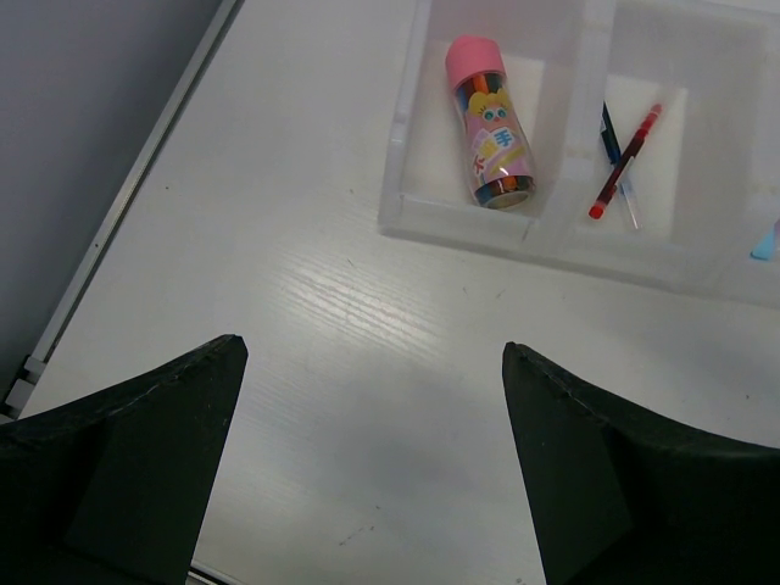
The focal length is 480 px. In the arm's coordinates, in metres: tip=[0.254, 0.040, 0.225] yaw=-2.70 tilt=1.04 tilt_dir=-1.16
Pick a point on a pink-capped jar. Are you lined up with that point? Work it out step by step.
Pink-capped jar: at (500, 161)
Where the gripper would land if it went straight down: (370, 363)
Gap right in the image ≈ 0.088 m
Gap up in the image ≈ 0.137 m
Image right, in the arm's axes = (cos(yaw), sin(yaw)) = (cos(-2.70), sin(-2.70)) = (-0.904, -0.427)
Image up, in the arm's axes = (-sin(yaw), cos(yaw)) = (0.427, -0.904)
Move = gap right × image right + gap up × image up = 0.088 × (-0.904, -0.427) + 0.137 × (0.427, -0.904) = (-0.021, -0.161) m
Target = tip + move = (0.254, 0.040) + (-0.021, -0.161) = (0.233, -0.121) m
Distance to move = √((-0.021)² + (-0.161)²) = 0.162 m
Lined up (within 0.02 m)? 0.162 ≥ 0.02, so no
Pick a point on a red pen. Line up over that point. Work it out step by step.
Red pen: at (640, 137)
Where the gripper would land if it went straight down: (370, 363)
Gap right in the image ≈ 0.213 m
Gap up in the image ≈ 0.178 m
Image right, in the arm's axes = (cos(yaw), sin(yaw)) = (cos(-2.70), sin(-2.70)) = (-0.904, -0.427)
Image up, in the arm's axes = (-sin(yaw), cos(yaw)) = (0.427, -0.904)
Move = gap right × image right + gap up × image up = 0.213 × (-0.904, -0.427) + 0.178 × (0.427, -0.904) = (-0.117, -0.252) m
Target = tip + move = (0.254, 0.040) + (-0.117, -0.252) = (0.137, -0.212) m
Distance to move = √((-0.117)² + (-0.252)²) = 0.278 m
Already lined up (within 0.02 m)? 0.278 ≥ 0.02, so no
